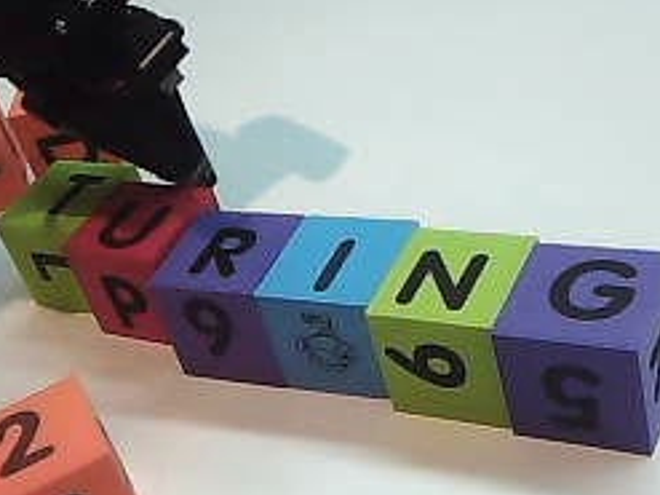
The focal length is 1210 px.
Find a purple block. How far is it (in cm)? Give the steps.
Pixel: (589, 333)
Edge pixels: (583, 443), (597, 248)
Size in the image = √((597 - 583)² + (443 - 248)²) = 196 px
Actual size ≈ 6.7 cm
Depth = focal length · actual size / size in the image = 1210 · 6.7 / 196 = 41.4 cm
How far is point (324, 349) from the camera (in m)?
0.456
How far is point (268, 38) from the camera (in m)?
0.733
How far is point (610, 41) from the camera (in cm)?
62.4
